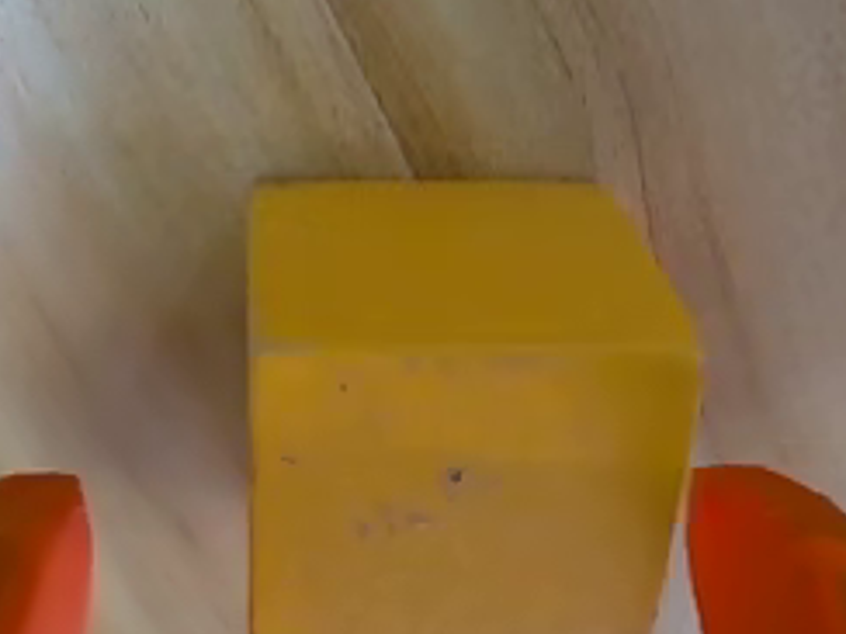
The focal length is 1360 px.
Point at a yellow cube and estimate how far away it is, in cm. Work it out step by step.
Location: (469, 344)
Endpoints: (254, 445), (688, 445)
Apparent size = 688 - 254 = 434 px
Actual size ~ 3.8 cm
Depth = focal length * actual size / apparent size = 1360 * 3.8 / 434 = 11.9 cm
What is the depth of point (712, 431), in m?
0.165
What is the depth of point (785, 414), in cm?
16.5
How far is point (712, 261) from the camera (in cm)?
15.3
